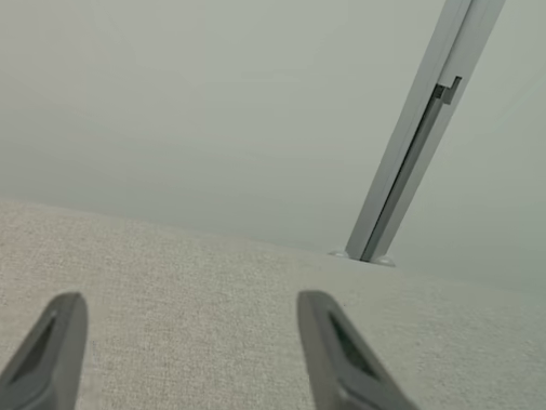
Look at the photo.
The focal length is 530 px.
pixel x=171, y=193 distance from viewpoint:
0.719 m
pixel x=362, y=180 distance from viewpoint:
0.748 m
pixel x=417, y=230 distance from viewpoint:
0.804 m
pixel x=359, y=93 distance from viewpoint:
0.697 m
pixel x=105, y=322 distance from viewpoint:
0.286 m
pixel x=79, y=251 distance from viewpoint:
0.353 m
